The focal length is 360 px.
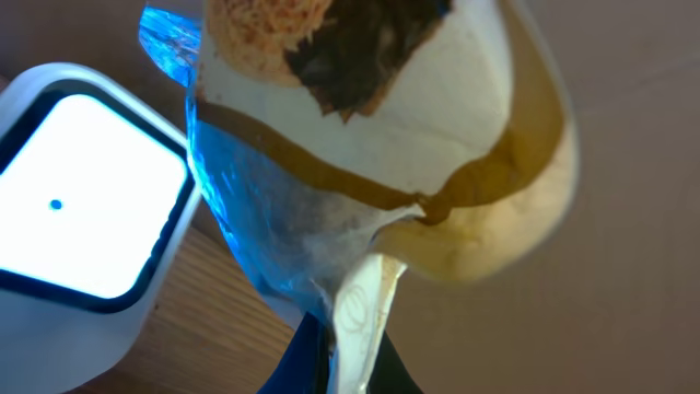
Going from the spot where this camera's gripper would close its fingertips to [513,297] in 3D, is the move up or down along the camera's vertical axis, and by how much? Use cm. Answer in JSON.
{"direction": "down", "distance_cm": 6.8}

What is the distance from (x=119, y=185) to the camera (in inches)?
6.07

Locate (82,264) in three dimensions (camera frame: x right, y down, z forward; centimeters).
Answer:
(-10.6, 2.8, 14.1)

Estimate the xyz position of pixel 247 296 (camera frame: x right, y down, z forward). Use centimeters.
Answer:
(-8.5, 8.6, 30.4)

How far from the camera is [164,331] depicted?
23.0 centimetres

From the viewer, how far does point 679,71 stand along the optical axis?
0.193m

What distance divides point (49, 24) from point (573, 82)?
29.9 centimetres

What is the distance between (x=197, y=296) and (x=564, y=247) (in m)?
0.301

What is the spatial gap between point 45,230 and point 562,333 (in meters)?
0.458

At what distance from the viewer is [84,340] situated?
0.141 metres

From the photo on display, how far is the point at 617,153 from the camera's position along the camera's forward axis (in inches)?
9.17

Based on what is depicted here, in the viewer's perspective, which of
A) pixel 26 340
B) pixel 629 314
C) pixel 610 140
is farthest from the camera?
pixel 629 314

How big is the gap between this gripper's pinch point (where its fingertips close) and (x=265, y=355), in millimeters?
234

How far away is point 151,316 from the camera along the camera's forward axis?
22.5cm

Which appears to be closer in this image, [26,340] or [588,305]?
[26,340]

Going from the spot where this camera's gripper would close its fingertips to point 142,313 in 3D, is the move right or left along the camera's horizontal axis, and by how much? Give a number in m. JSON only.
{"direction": "left", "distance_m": 0.091}

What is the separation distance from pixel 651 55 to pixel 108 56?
305 millimetres

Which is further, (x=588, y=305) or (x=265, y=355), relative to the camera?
(x=588, y=305)

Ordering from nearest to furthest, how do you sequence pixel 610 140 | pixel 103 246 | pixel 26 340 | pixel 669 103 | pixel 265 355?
1. pixel 26 340
2. pixel 103 246
3. pixel 669 103
4. pixel 610 140
5. pixel 265 355

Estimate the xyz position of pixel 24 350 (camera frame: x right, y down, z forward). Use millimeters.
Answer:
(-117, 56, 127)

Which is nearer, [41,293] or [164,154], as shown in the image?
[41,293]

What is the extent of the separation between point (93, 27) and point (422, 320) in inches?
15.07

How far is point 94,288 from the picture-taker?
143 millimetres

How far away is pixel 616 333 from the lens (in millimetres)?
376

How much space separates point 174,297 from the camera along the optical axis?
24.5 cm

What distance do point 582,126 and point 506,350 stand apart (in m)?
0.311

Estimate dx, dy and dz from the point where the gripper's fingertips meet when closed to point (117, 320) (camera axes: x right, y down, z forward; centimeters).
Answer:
(-9.7, 1.8, 5.4)
